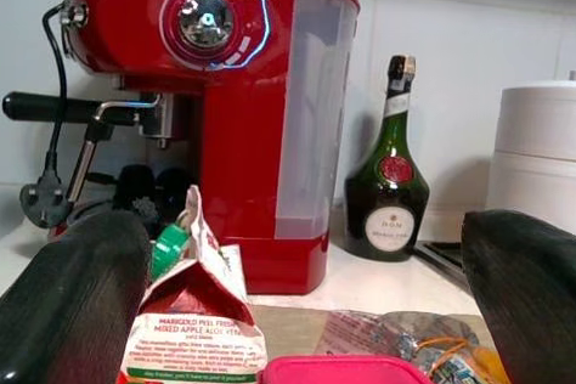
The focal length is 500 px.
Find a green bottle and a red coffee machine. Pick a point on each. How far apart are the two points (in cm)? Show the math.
Green bottle: at (388, 182), depth ~ 57.1 cm
Red coffee machine: at (199, 116), depth ~ 43.6 cm
Offset in the image plane ~ 20.8 cm
Depth offset = 57.1 - 43.6 = 13.5 cm
Distance = sqrt(offset in the image plane**2 + depth offset**2) = sqrt(20.8**2 + 13.5**2) = 24.8 cm
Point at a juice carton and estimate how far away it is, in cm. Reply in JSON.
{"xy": [190, 366], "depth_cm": 21.1}
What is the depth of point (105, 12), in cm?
39.4
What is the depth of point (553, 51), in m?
0.727
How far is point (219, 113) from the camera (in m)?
0.424
